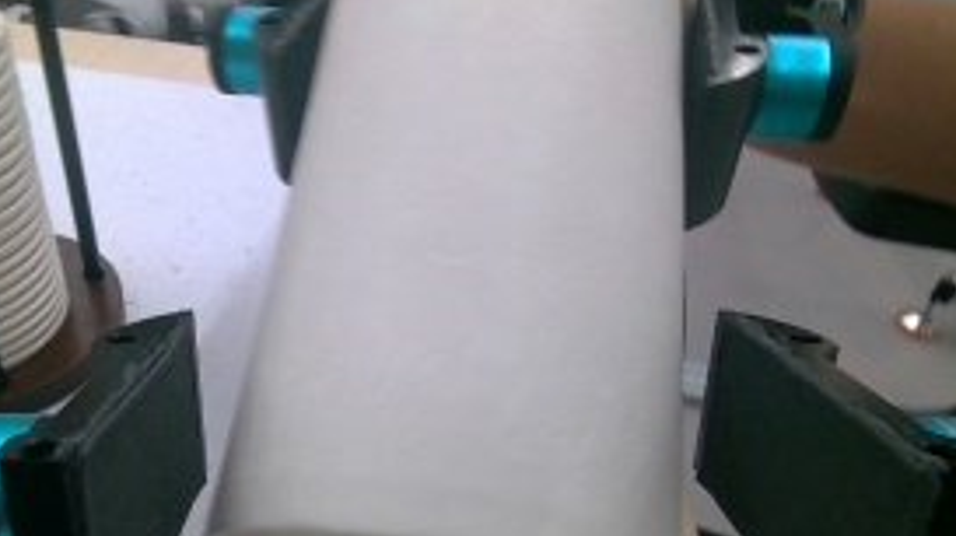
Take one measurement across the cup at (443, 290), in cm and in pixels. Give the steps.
True size ≈ 5.7 cm
Opposite edges: (269, 290), (682, 292)
Size in the image = √((682 − 269)² + (292 − 290)²) = 413 px
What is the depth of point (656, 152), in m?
0.108
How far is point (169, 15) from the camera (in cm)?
185.2
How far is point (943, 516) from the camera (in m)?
0.068
